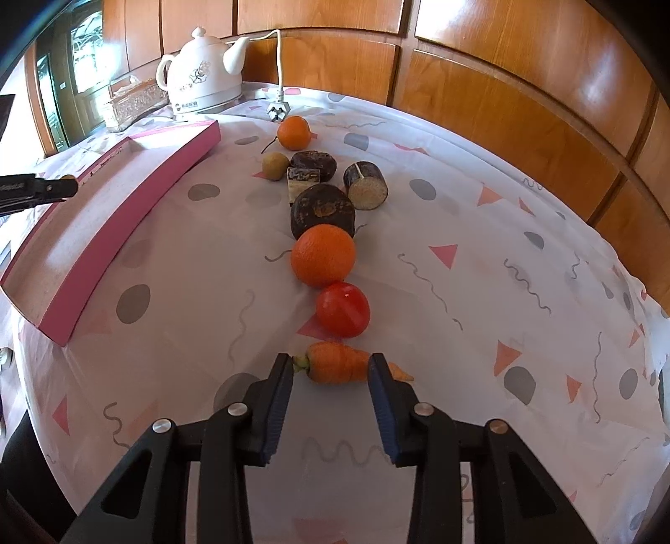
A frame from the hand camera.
How far should the jaws open to grab the red tomato seen at [342, 309] in centimeters?
3.2 cm
Work out which of the patterned cloth seen at [461, 293] and the small carrot seen at [335, 368] is closer to the camera.
The small carrot
How far from the camera would you say the red tomato seen at [342, 309] is in centimeters?
13.3 cm
